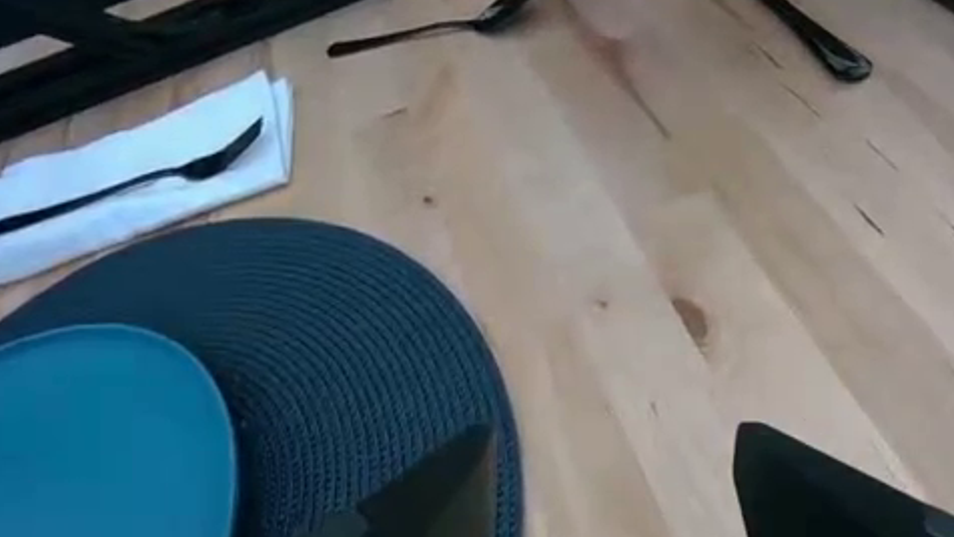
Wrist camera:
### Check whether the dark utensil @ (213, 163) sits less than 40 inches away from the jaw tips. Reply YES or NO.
YES

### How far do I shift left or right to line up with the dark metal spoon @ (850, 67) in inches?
right by 6.1

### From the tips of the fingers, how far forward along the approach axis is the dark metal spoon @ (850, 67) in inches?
11.5

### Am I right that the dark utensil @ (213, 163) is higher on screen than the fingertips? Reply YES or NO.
YES

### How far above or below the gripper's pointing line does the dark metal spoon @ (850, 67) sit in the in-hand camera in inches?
up by 2.7

